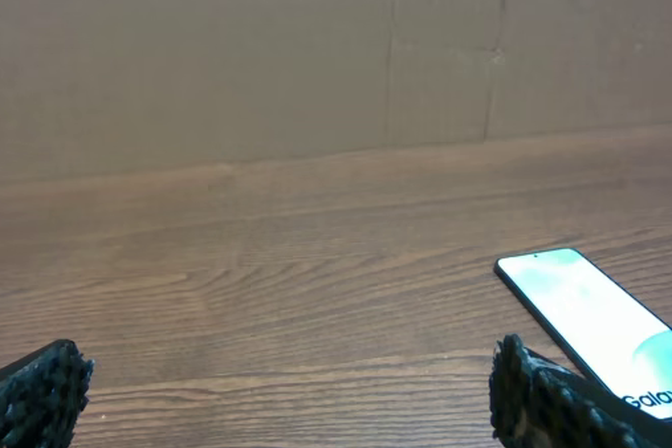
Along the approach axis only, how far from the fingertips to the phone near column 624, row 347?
5.7in
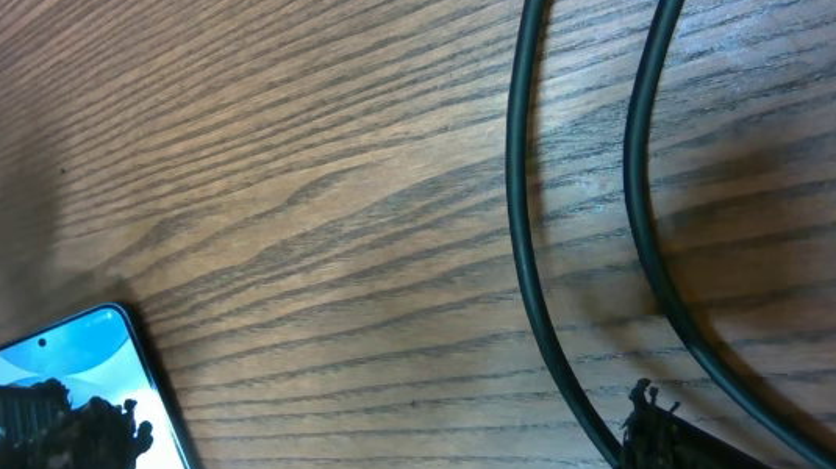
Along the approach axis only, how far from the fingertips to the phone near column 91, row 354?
3.9in
